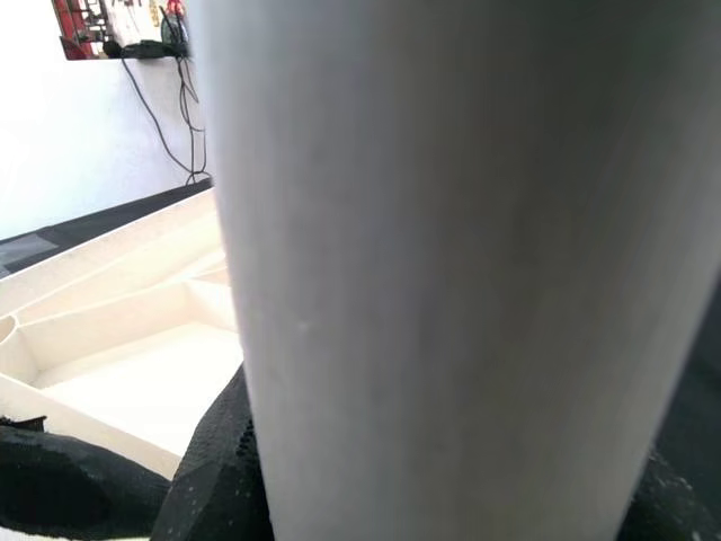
The camera's distance to the point at column 337, row 245 comes out to 48 mm.
The distance of the point at column 426, row 211 from the point at column 372, row 160 is about 7 mm.
From the viewpoint of this photo, the point at column 478, row 239 is 46 mm away.
The actual distance between the point at column 478, row 239 and the point at column 337, row 245 is close to 14 mm.
